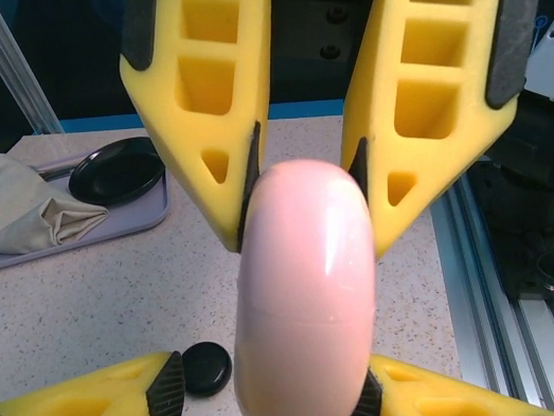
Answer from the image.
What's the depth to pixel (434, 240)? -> Approx. 44.2 cm
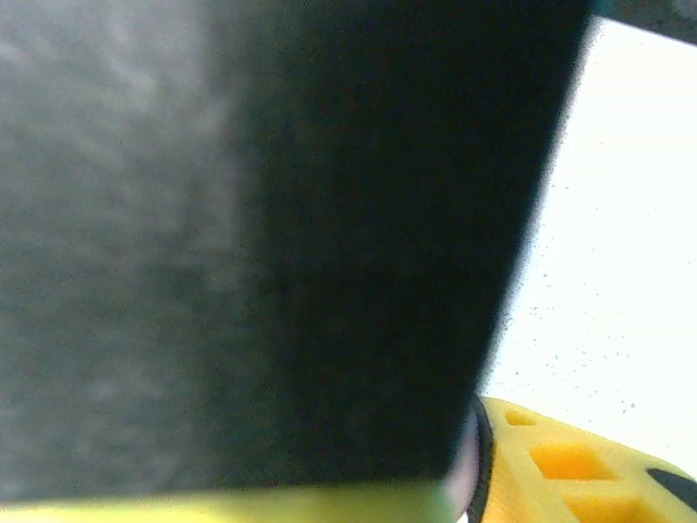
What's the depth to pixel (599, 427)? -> Approx. 29.2 cm
